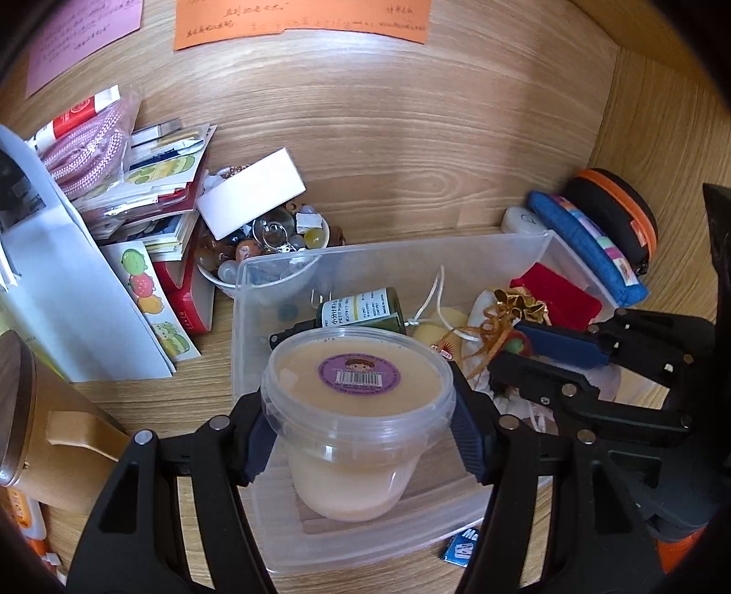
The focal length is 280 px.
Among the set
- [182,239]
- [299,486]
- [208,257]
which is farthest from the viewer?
[208,257]

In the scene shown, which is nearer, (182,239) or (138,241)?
(138,241)

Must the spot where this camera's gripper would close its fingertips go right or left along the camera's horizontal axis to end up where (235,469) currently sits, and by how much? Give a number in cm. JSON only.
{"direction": "left", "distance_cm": 3.5}

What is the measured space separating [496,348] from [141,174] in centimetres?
21.7

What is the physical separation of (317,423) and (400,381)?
33 millimetres

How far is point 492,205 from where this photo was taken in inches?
12.86

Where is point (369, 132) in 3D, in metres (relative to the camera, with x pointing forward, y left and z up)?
(0.223, -0.003, 0.148)

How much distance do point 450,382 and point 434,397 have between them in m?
0.010

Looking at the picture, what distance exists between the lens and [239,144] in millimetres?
195

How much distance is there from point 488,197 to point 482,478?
332 mm

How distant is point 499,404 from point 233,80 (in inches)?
11.91

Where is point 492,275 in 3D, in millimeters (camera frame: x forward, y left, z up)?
(219, -107, 17)

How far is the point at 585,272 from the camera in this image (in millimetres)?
177

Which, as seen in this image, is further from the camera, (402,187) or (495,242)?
(402,187)

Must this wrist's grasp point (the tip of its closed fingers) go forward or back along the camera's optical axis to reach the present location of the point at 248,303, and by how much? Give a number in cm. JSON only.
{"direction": "forward", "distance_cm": 2.1}

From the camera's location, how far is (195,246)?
7.11 inches

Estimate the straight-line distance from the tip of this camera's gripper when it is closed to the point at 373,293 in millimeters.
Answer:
57

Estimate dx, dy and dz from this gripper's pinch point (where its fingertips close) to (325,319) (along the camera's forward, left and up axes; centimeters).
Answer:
(4.0, 2.4, 2.1)

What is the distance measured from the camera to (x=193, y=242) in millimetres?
181

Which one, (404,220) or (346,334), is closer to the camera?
(346,334)

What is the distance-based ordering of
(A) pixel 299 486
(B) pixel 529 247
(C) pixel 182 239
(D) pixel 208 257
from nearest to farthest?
1. (A) pixel 299 486
2. (C) pixel 182 239
3. (D) pixel 208 257
4. (B) pixel 529 247

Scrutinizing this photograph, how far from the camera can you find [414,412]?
0.254ft

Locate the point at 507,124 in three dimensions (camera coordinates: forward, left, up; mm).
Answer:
(244, -161, 194)

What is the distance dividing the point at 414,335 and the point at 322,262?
0.079 metres

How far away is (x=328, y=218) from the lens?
274 mm

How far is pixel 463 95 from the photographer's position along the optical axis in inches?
8.37

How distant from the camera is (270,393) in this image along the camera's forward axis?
0.077m
